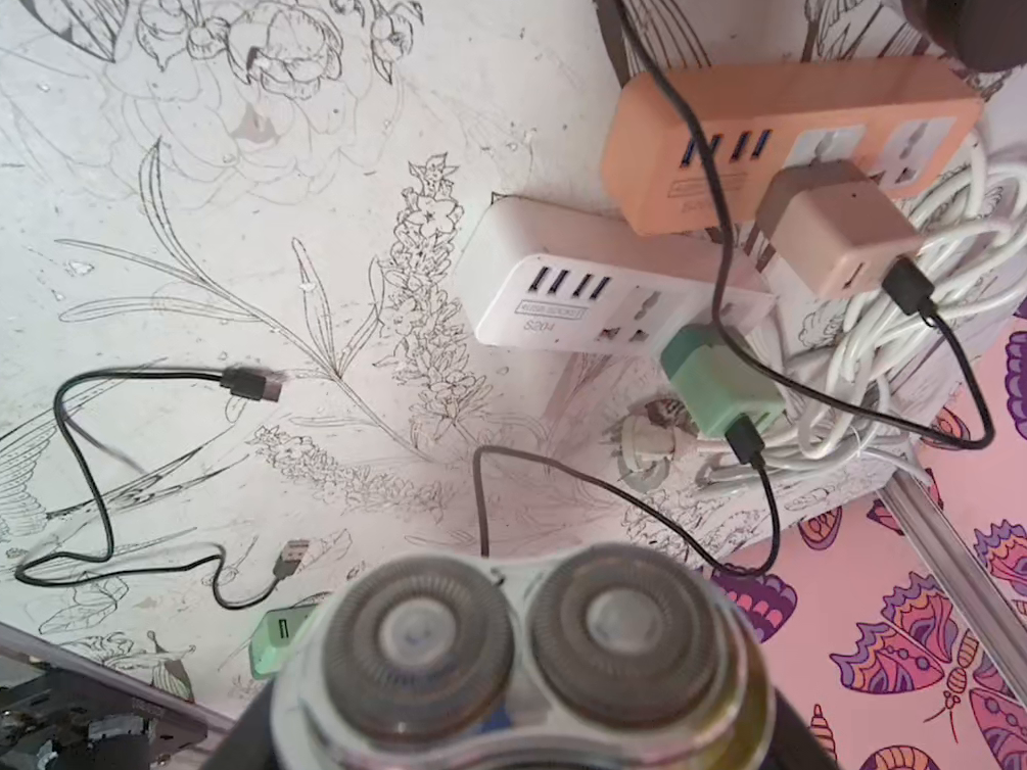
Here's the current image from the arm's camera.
Q: Can you estimate how wide the white power strip actually is?
A: 0.06 m
B: 0.04 m
A: A: 0.06 m
Q: Depth reading at the white power strip?
A: 0.27 m
B: 0.19 m
C: 0.39 m
D: 0.56 m
A: A: 0.27 m
Q: How far is the green adapter seen at (724,390) from where the picture was taken?
A: 0.15 m
B: 0.31 m
C: 1.23 m
D: 0.61 m
A: B: 0.31 m
Q: Report the point-to-point distance between the green adapter seen at (724,390) and the white power strip seen at (560,280).
A: 0.18 m
B: 0.09 m
C: 0.35 m
D: 0.68 m
A: B: 0.09 m
